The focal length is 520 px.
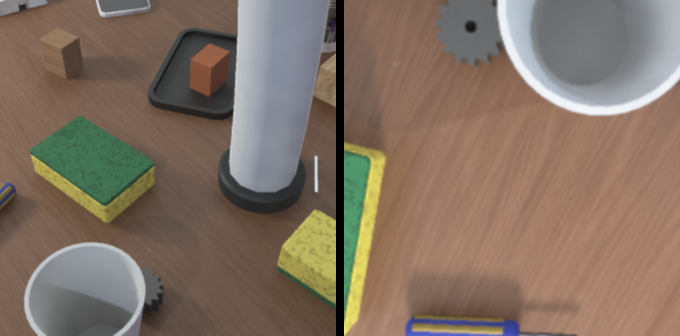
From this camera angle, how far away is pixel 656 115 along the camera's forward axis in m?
0.311

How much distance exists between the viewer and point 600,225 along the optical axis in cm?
32.0

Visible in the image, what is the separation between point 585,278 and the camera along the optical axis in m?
0.325

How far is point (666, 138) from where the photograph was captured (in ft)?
1.025

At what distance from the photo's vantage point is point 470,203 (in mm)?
323

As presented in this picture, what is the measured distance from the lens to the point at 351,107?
0.321 m
